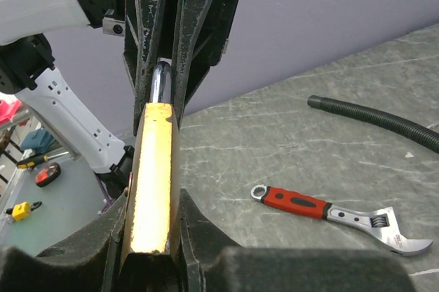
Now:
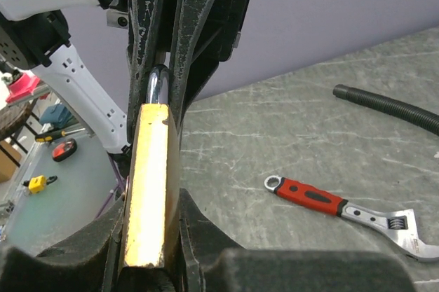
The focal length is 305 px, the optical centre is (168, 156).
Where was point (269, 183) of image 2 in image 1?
[255, 193]
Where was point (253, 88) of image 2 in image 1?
[232, 103]
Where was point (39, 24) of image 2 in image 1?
[24, 48]
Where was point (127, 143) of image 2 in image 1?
[115, 162]
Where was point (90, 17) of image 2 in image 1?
[73, 41]
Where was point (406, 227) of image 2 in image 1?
[388, 224]
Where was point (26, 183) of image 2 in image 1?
[9, 211]
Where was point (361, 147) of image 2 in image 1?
[339, 152]
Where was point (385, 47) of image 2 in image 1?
[350, 59]
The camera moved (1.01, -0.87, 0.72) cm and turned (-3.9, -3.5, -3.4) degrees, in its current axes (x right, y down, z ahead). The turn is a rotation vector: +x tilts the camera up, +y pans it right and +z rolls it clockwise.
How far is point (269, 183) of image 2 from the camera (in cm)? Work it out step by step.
In image 1: (255, 193)
Lens distortion: small
Corrected for the turn = (255, 193) rotated by (3.9, 3.5, 3.4) degrees = (273, 178)
Disparity in y = 178 − 183 = -5 px, too small to triangulate
Estimated depth ≈ 54.0 cm
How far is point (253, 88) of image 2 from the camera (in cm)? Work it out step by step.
In image 1: (232, 103)
Lens distortion: small
Corrected for the turn = (232, 103) rotated by (3.9, 3.5, 3.4) degrees = (257, 85)
Disparity in x = 257 − 253 = 4 px, too small to triangulate
Estimated depth ≈ 74.9 cm
